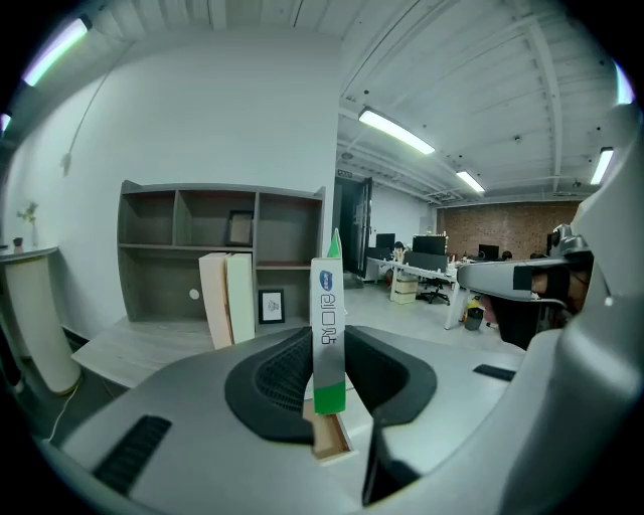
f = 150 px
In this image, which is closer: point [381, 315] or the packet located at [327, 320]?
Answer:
The packet located at [327, 320]
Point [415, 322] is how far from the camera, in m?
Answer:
1.939 m
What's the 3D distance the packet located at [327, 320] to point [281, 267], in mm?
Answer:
482 mm
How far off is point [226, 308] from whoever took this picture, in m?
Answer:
0.398 m
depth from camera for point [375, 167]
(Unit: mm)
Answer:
3084 mm
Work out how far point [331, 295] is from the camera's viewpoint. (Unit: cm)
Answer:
10.7 cm
